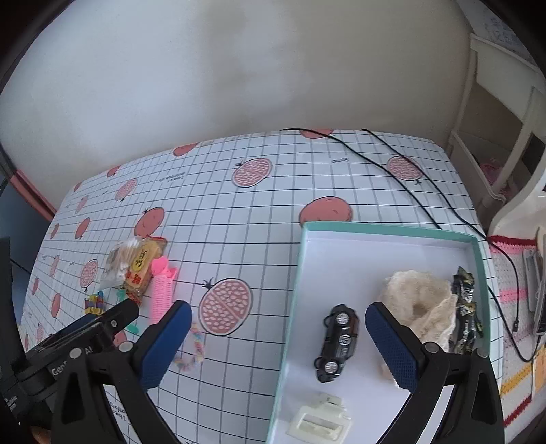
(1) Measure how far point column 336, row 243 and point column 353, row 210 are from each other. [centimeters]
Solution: 5.8cm
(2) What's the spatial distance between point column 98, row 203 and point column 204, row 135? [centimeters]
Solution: 33.9cm
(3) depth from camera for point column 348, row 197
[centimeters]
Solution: 27.1cm
